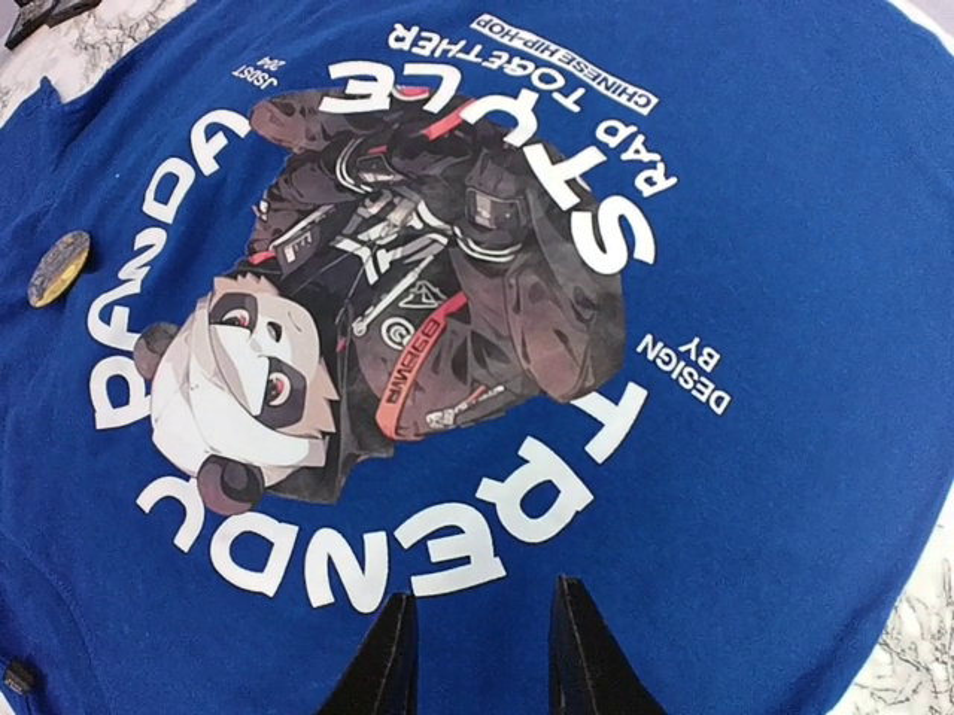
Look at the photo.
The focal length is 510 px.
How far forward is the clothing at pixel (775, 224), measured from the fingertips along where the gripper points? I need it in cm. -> 10.8 centimeters
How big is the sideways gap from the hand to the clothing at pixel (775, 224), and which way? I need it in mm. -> right 117 millimeters
